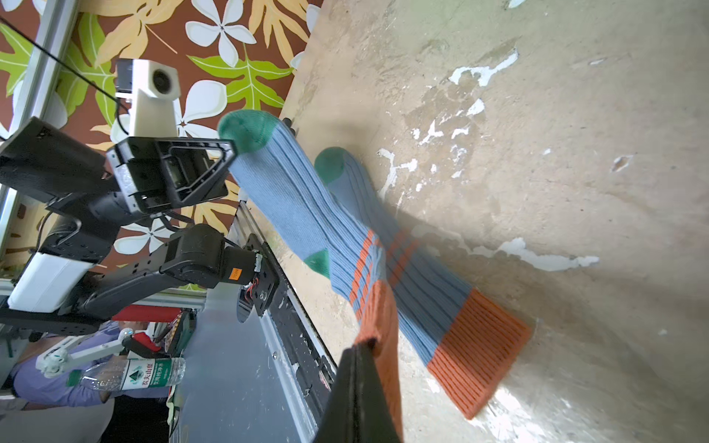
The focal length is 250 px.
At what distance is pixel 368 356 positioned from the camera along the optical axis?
8.5 centimetres

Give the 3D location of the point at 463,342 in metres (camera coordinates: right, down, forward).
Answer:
(0.078, 0.079, 0.173)

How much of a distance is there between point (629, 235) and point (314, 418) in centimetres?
31.0

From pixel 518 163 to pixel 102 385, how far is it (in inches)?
36.36

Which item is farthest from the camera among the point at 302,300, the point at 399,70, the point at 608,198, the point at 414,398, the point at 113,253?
the point at 113,253

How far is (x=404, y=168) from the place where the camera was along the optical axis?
0.27m

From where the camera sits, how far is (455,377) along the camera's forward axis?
6.76 inches

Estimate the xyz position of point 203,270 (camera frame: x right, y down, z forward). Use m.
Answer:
(-0.239, 0.075, 0.398)

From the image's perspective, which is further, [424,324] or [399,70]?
[399,70]

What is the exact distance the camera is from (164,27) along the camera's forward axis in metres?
0.53

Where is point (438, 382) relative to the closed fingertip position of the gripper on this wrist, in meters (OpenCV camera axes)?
(0.062, 0.059, 0.086)

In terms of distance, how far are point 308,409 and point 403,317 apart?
17.7cm

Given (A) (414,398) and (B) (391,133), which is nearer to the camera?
(A) (414,398)

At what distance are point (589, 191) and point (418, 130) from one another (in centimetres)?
15.8

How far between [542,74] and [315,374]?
0.35 m

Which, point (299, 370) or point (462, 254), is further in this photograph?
point (299, 370)

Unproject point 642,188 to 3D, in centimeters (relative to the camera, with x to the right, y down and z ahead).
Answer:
(15.6, -1.6, 13.4)

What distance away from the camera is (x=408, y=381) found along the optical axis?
207 millimetres

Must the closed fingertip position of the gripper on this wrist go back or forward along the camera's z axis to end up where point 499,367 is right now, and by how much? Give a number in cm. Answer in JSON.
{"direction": "forward", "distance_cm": 5.9}

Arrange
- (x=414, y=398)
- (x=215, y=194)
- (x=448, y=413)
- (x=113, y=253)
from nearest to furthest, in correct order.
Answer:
(x=448, y=413), (x=414, y=398), (x=215, y=194), (x=113, y=253)

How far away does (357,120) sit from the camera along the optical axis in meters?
0.36

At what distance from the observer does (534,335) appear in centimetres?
15.4

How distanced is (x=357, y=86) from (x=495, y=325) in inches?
13.96

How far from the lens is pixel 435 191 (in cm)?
23.3

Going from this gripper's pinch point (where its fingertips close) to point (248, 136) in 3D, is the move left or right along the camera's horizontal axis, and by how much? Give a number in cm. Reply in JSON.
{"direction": "left", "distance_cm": 10.6}

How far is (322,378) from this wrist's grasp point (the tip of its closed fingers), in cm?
22.5

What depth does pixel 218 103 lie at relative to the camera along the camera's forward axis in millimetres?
625
